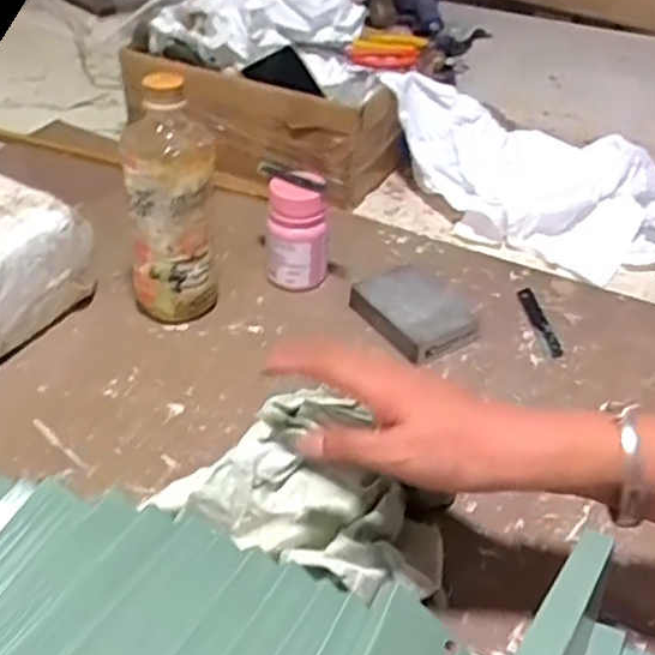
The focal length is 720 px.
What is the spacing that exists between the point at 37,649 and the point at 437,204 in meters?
0.653

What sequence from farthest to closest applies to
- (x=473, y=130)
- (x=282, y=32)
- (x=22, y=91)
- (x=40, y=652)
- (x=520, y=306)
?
(x=22, y=91) > (x=282, y=32) > (x=473, y=130) > (x=520, y=306) > (x=40, y=652)

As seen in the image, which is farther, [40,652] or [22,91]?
[22,91]

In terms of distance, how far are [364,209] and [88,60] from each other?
60.3 cm

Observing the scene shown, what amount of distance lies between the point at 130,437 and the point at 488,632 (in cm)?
29.0

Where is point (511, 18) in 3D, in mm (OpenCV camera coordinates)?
(362, -607, 1423)

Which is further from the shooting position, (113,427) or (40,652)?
(113,427)

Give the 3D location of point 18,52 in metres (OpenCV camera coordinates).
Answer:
(-0.527, -0.469, 1.234)

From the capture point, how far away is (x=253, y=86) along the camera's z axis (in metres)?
0.815

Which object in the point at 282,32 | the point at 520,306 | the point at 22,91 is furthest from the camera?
the point at 22,91

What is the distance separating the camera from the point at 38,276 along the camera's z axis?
59.9 centimetres

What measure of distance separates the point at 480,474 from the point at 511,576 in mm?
144

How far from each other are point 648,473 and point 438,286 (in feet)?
1.212

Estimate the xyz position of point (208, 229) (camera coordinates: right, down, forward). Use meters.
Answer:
(-0.102, -0.084, 0.618)

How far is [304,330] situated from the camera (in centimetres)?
64.7

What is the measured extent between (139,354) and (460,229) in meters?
0.397

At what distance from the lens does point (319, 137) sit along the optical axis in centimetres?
80.8

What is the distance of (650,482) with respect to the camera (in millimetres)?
356

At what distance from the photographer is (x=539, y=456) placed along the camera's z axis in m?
0.359

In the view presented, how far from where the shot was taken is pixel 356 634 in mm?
326

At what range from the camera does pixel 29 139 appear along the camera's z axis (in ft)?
3.022

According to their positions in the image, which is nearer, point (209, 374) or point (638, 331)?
point (209, 374)

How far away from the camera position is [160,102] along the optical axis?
0.562m
